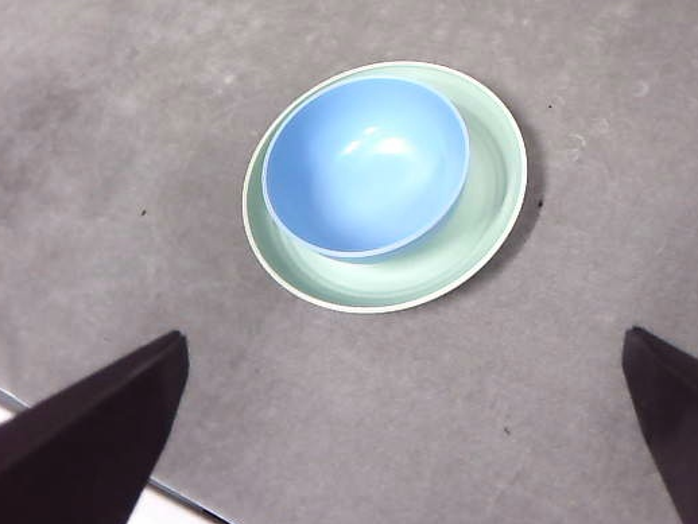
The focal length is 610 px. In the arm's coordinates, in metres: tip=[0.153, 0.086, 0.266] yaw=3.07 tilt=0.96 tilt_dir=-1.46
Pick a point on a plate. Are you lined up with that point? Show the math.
Plate: pixel (481, 225)
Going straight down, the gripper lands at: (516, 503)
Error right in the image ≈ -0.008 m
Error up in the image ≈ 0.169 m
Image right, in the arm's axes = (cos(yaw), sin(yaw)) = (cos(3.07), sin(3.07)) = (-0.997, 0.072)
Image up, in the arm's axes = (-sin(yaw), cos(yaw)) = (-0.072, -0.997)
Move = error right * image right + error up * image up = -0.008 * (-0.997, 0.072) + 0.169 * (-0.072, -0.997) = (-0.004, -0.169) m
Target = tip + move = (0.153, 0.086) + (-0.004, -0.169) = (0.149, -0.083) m
Length of the move = sqrt((-0.004)^2 + (-0.169)^2) = 0.169 m
Lined up (within 0.02 m)? 0.169 >= 0.02, so no
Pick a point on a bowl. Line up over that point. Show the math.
Bowl: pixel (364, 165)
Going straight down, the gripper lands at: (516, 503)
Error right in the image ≈ -0.091 m
Error up in the image ≈ 0.226 m
Image right, in the arm's axes = (cos(yaw), sin(yaw)) = (cos(3.07), sin(3.07)) = (-0.997, 0.072)
Image up, in the arm's axes = (-sin(yaw), cos(yaw)) = (-0.072, -0.997)
Move = error right * image right + error up * image up = -0.091 * (-0.997, 0.072) + 0.226 * (-0.072, -0.997) = (0.074, -0.232) m
Target = tip + move = (0.153, 0.086) + (0.074, -0.232) = (0.227, -0.146) m
Length of the move = sqrt(0.074^2 + (-0.232)^2) = 0.244 m
Lined up before the move (within 0.02 m)? 0.244 >= 0.02, so no
